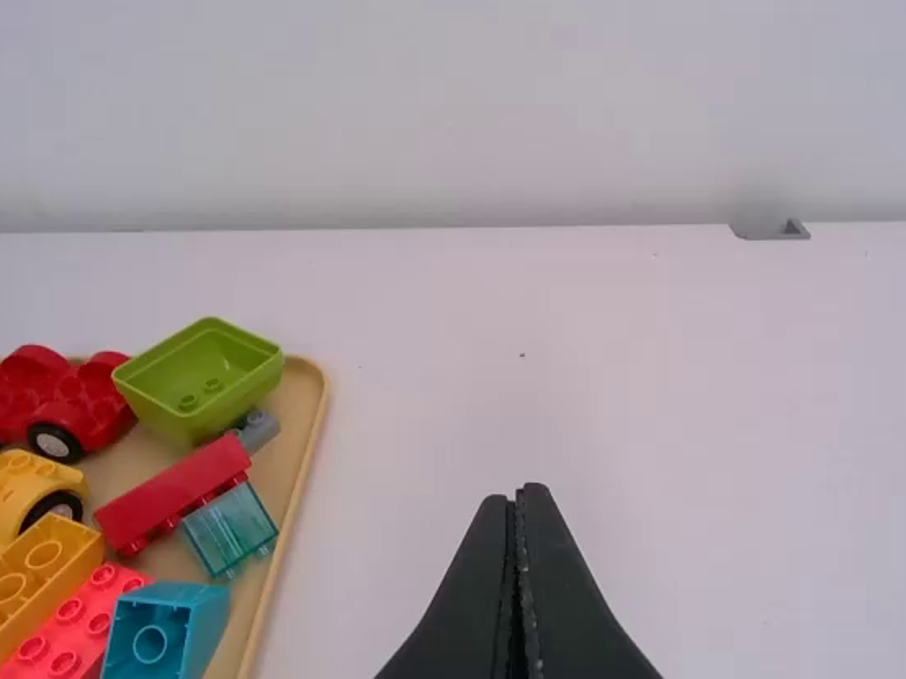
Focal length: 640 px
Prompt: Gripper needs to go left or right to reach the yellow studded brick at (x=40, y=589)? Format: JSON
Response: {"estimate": "left"}

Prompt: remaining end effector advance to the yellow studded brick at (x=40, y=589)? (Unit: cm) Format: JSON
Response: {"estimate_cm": 10.1}

